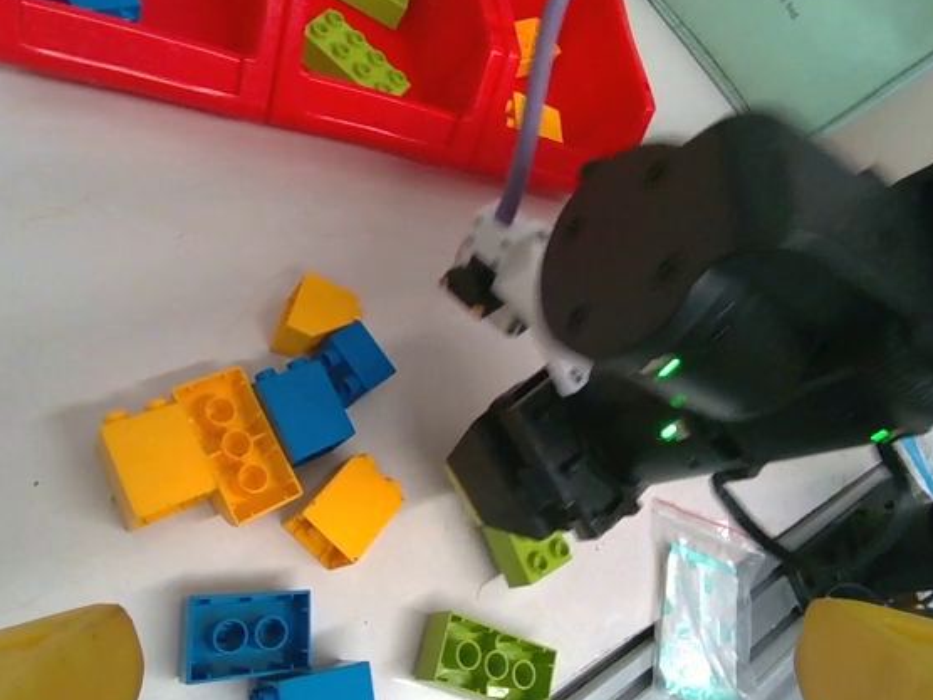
Q: Tell me whether the blue brick @ (321, 393) needs to go down or up in the image to reach the flat green brick @ (485, 662).
A: Down.
Q: Without touching the camera, which way should the blue brick @ (321, 393) be moved sideways so that it's centred horizontally in the frame?
A: Right.
Q: In which horizontal direction in the image should the gripper be moved to increase its clearance from the flat green brick @ (485, 662)?
A: Left.
Q: Along the gripper's pointing axis, does a displacement of 400 mm bring the fingertips beyond the plane level with the blue brick @ (321, 393)?
A: Yes.
